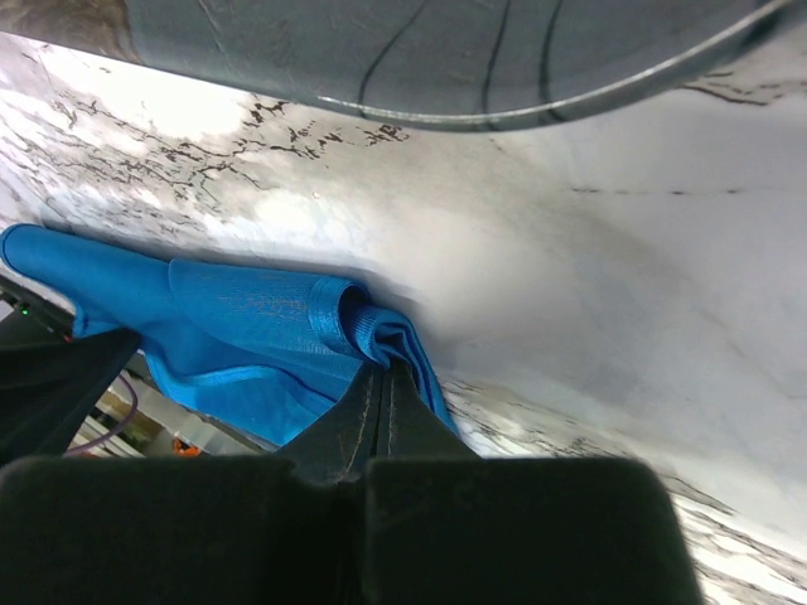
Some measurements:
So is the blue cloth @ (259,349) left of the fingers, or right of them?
left
